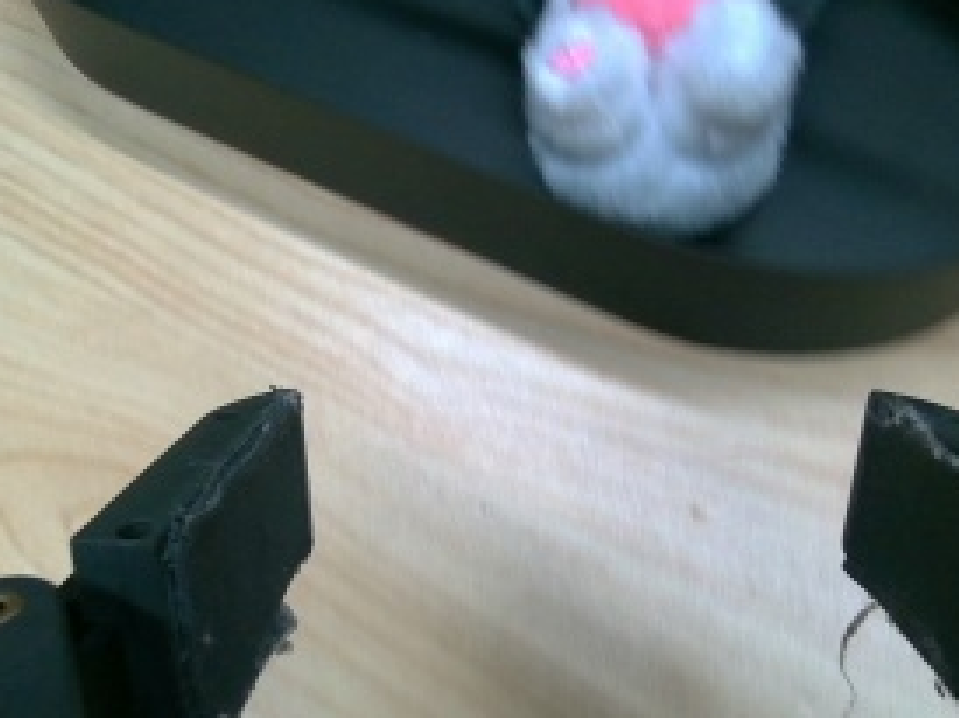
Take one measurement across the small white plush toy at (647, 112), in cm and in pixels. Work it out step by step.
True size ≈ 4.8 cm
Edges: (526, 112), (789, 112)
Size in pixels = 789 - 526 = 263 px
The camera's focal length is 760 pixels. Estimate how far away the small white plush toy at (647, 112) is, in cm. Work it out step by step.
Depth = focal length × true size / size in pixels = 760 × 4.8 / 263 = 13.9 cm
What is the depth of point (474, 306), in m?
0.170
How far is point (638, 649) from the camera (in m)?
0.135
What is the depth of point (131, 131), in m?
0.197
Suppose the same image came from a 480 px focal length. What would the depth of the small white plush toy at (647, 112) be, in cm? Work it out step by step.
Depth = focal length × true size / size in pixels = 480 × 4.8 / 263 = 8.8 cm
